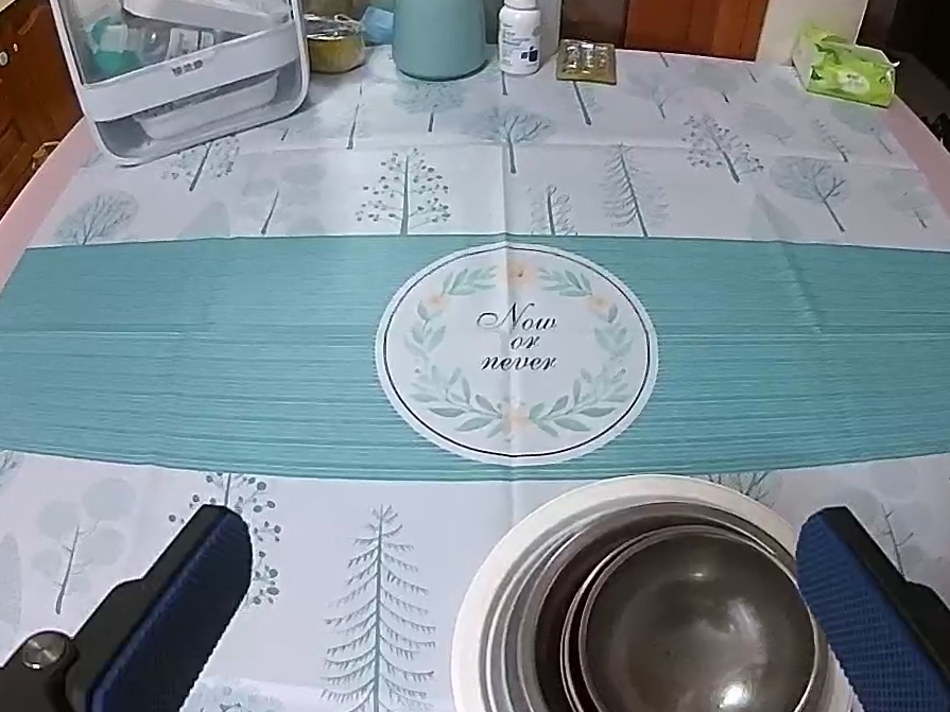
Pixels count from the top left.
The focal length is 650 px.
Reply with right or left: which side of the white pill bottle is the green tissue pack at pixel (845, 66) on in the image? right
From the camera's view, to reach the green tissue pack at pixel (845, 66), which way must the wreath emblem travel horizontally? right
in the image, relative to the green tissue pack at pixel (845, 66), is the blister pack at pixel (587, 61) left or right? left
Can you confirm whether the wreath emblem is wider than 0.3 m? no
